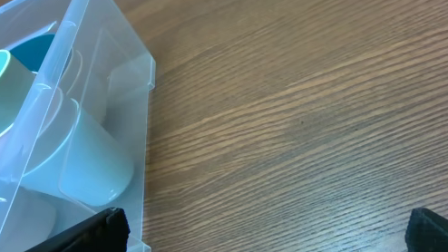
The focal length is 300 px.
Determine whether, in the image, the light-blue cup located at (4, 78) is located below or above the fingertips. The light-blue cup located at (4, 78) appears above the fingertips in the image.
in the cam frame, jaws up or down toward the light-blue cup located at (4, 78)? Nudge it up.
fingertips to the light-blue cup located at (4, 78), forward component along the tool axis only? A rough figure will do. Close to 10 centimeters.
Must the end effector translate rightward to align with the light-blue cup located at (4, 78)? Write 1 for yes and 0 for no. 0
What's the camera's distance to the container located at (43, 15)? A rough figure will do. Roughly 36 centimeters.
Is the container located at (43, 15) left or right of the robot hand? Left!
